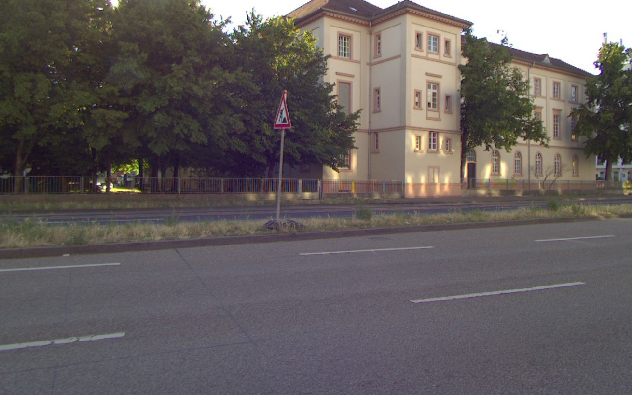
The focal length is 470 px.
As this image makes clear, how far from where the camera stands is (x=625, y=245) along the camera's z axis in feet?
33.5

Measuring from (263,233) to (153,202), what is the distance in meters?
13.5

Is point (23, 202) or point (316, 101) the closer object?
point (23, 202)

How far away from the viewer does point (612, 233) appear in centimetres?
1209

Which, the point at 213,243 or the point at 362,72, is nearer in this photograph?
the point at 213,243

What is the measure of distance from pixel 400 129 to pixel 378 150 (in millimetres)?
2571

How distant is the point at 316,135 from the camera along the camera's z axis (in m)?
27.7

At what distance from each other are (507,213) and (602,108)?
141ft

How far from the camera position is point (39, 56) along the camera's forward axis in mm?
21370

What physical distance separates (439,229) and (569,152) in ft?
162

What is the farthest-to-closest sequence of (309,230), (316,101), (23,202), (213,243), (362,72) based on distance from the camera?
(362,72)
(316,101)
(23,202)
(309,230)
(213,243)

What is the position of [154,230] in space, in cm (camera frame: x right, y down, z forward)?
(-320, 63, 933)

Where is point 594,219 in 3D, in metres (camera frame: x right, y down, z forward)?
(8.83, 0.65, 15.60)

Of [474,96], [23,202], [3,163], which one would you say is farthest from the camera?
[474,96]

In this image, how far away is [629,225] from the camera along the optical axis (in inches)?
556

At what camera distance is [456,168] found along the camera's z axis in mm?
36504

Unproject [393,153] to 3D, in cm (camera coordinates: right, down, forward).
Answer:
(547, -302, 3395)

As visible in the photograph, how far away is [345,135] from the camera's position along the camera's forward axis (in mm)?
29931

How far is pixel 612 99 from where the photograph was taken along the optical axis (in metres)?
50.7

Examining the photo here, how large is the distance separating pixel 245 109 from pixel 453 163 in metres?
18.2

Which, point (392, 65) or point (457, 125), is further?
point (457, 125)

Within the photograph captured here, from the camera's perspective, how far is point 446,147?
1415 inches

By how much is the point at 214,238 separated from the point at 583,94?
177ft
